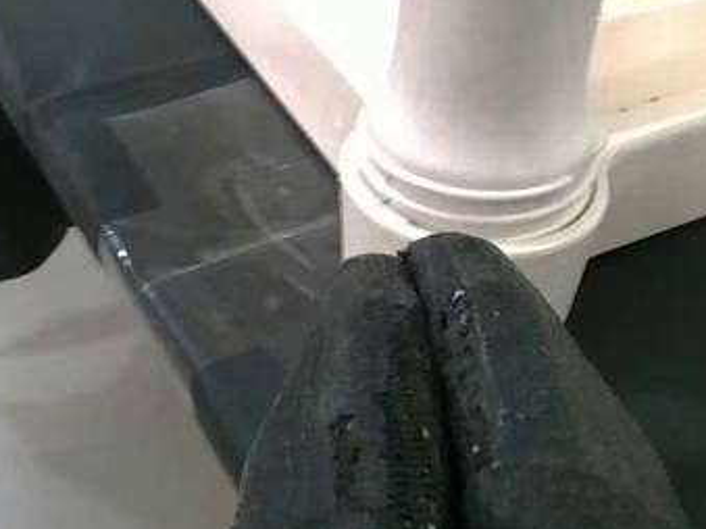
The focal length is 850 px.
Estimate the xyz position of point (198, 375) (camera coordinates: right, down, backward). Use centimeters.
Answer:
(-3.3, 2.4, -18.6)

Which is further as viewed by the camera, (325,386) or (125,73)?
(125,73)

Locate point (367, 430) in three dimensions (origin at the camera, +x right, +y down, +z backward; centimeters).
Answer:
(0.1, 1.2, -6.3)

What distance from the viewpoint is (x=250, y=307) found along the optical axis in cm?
20.2

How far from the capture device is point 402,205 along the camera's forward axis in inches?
6.14

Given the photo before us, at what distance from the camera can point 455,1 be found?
133 millimetres

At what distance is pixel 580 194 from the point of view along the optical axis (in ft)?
0.531

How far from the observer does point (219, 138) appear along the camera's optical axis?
252 mm

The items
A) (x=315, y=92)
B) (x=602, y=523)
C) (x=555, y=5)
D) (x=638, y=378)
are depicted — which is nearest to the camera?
(x=602, y=523)

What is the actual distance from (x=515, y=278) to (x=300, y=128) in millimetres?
185

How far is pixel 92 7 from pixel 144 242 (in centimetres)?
12.9

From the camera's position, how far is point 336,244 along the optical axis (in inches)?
8.67

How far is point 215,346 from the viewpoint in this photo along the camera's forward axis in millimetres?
192

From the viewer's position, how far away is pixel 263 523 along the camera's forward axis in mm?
63

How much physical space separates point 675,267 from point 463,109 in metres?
0.095

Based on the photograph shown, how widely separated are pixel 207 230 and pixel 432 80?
0.318 feet

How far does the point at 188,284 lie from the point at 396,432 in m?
0.151

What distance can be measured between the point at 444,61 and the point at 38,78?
0.178 metres

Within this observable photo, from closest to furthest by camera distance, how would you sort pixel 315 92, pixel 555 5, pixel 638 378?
pixel 555 5
pixel 638 378
pixel 315 92

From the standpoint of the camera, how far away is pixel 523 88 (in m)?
0.141

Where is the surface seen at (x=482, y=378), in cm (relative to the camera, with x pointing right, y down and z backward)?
(1.0, 0.9, -6.8)

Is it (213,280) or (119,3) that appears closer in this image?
(213,280)

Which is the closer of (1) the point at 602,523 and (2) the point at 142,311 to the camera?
(1) the point at 602,523
